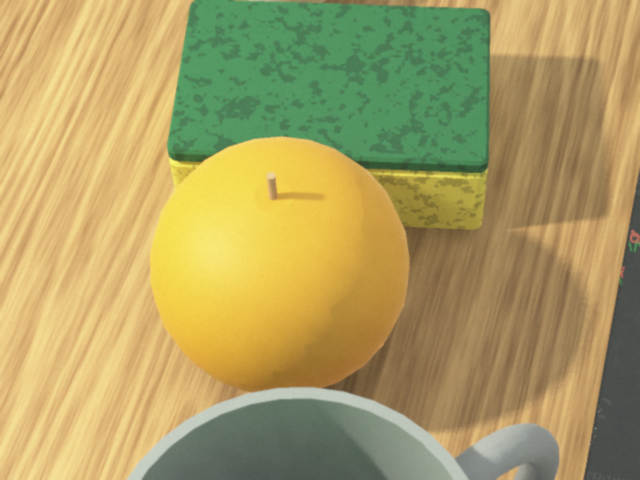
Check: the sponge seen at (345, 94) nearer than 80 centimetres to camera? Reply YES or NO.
YES
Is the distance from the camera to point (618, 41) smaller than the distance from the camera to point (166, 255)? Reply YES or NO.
NO
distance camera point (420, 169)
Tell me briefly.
Roughly 46.2 centimetres from the viewpoint.
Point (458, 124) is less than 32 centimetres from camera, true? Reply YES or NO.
NO
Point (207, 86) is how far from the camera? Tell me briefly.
Maybe 47.8 centimetres.
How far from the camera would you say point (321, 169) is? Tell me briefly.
Somewhere near 42.0 centimetres.
